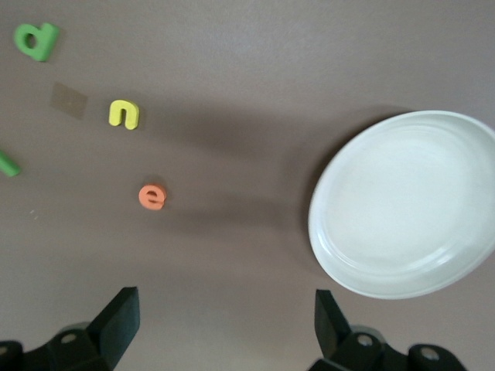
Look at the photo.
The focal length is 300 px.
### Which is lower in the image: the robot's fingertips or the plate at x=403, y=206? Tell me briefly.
In the image, the robot's fingertips appear lower than the plate at x=403, y=206.

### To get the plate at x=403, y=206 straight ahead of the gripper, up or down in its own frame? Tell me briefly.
Move up.

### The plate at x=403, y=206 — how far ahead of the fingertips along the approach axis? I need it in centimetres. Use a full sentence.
To be level with the plate at x=403, y=206, the gripper must still advance 14.3 cm.

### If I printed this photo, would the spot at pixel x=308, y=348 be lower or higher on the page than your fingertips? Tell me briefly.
In the photo, the spot at pixel x=308, y=348 appears lower than the fingertips.

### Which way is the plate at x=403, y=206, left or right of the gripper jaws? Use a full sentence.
To reach the plate at x=403, y=206, the hand has to go right.

